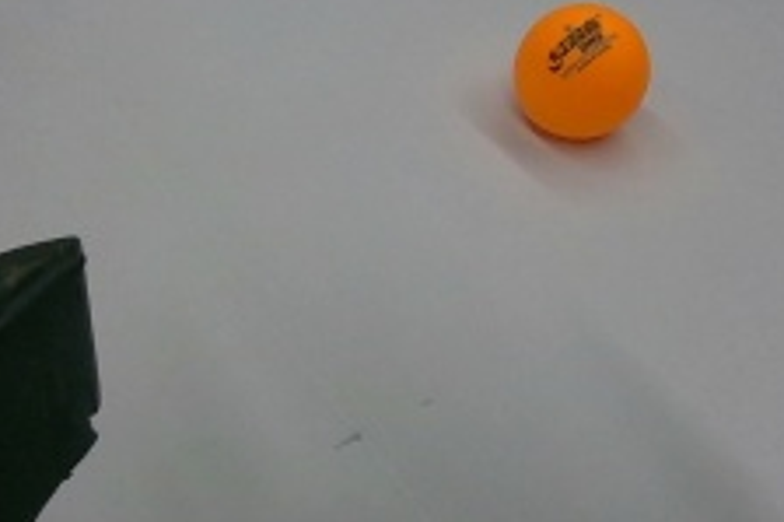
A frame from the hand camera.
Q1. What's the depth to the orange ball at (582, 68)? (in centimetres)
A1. 21.2

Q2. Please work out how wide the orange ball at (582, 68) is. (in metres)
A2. 0.038

